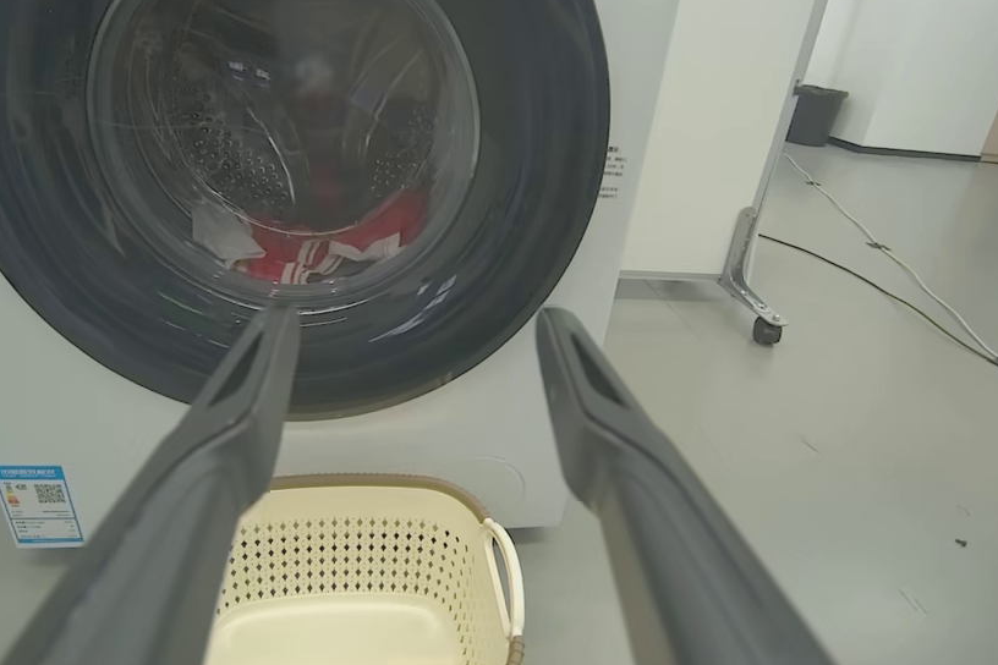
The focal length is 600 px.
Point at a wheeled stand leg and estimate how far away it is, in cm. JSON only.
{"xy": [734, 275], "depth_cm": 130.6}
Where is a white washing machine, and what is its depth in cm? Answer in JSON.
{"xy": [239, 12], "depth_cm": 46.2}
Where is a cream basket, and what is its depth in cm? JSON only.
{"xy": [363, 583], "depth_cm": 60.9}
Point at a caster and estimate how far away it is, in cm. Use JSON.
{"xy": [766, 333], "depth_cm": 119.4}
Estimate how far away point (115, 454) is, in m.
0.562
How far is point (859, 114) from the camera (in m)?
3.003
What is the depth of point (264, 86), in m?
0.499
